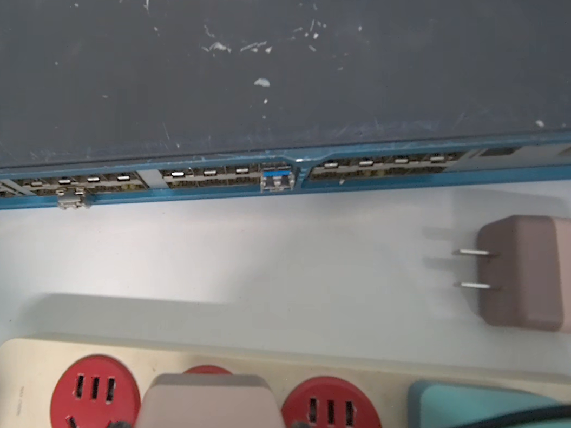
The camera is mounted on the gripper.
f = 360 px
Compared with the surface at [326, 98], is the surface at [312, 288] farther from the camera? Answer yes or no.
Answer:
yes
What is the depth value of the surface at [523, 86]? Roughly is fine.
Answer:
Depth: 16 cm.
At what distance from the camera does the surface at [244, 364] appear? Roughly is fine.
Answer:
14 cm or so.
What is the depth value of the surface at [52, 83]? Roughly is fine.
Answer:
About 14 cm.
